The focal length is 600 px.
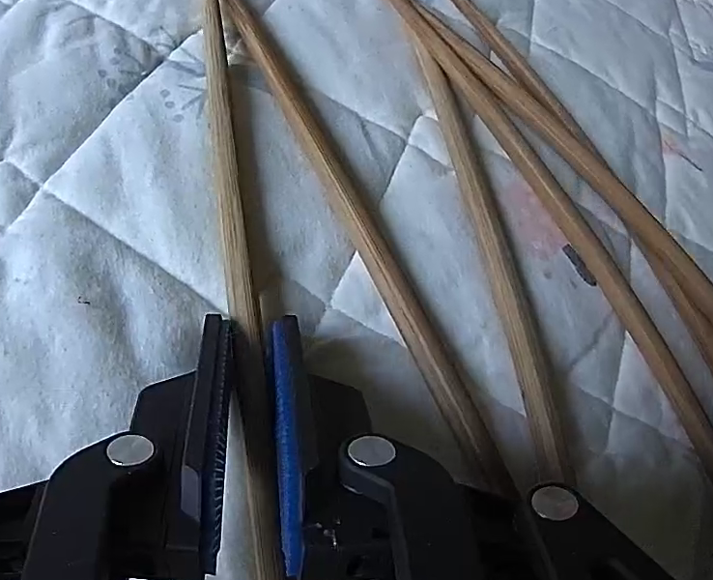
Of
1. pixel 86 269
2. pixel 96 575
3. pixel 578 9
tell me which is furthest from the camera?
pixel 578 9

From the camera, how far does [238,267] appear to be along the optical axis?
5.24 inches

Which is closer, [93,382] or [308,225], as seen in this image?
[93,382]

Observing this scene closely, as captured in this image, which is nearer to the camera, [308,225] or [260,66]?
[308,225]

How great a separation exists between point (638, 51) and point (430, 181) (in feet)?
0.506

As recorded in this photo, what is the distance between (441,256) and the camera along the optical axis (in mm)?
153

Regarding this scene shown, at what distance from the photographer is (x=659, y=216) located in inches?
7.32

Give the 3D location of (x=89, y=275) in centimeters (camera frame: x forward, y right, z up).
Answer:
(12.5, -6.0, 0.2)

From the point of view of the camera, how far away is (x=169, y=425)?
0.092 metres

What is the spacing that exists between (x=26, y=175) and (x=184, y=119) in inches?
1.81

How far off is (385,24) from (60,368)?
0.158 m

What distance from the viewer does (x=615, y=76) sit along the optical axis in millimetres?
222

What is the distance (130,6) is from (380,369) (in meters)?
0.141

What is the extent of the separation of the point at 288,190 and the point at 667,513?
0.437 ft

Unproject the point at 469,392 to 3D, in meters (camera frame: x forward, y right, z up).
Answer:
(0.136, 0.026, -0.024)

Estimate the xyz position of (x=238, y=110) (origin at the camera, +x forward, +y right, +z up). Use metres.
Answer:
(0.159, -0.033, 0.050)

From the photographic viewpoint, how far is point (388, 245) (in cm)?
15.1

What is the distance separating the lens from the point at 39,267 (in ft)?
0.401

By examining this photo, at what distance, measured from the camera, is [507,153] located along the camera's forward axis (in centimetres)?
17.8

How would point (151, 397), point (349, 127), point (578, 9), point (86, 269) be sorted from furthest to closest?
point (578, 9) > point (349, 127) > point (86, 269) > point (151, 397)

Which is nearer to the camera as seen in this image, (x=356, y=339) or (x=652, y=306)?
(x=356, y=339)

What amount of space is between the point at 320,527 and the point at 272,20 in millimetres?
164

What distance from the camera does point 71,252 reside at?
0.126m
